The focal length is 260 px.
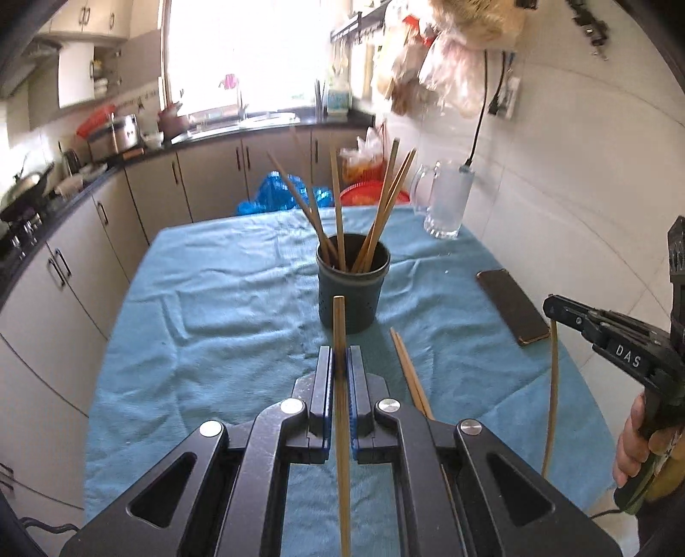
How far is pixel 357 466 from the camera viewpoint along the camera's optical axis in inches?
8.26

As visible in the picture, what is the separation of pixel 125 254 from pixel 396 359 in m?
1.48

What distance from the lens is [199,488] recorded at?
0.128 feet

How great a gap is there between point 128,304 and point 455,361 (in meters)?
0.51

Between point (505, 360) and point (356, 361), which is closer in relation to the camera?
point (356, 361)

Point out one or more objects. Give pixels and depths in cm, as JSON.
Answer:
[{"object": "blue cloth", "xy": [205, 309], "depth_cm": 34.4}, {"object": "dark utensil holder", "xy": [352, 295], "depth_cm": 28.2}]

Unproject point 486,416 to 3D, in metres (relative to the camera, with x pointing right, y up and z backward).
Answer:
(0.171, -0.153, -0.245)

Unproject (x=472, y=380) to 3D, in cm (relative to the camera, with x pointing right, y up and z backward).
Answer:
(16.5, -11.8, -28.3)

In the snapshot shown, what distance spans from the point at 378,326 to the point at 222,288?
24.0cm

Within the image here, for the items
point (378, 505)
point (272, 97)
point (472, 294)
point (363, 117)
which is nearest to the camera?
point (378, 505)

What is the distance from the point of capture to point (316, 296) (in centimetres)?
37.7

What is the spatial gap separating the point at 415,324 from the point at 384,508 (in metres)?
0.24

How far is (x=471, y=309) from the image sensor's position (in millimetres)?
372

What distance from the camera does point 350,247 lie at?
321 millimetres

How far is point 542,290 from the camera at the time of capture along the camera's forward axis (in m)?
0.48

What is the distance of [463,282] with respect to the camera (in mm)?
419

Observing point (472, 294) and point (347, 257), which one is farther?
point (472, 294)

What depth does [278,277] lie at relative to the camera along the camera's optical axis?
40.3 cm
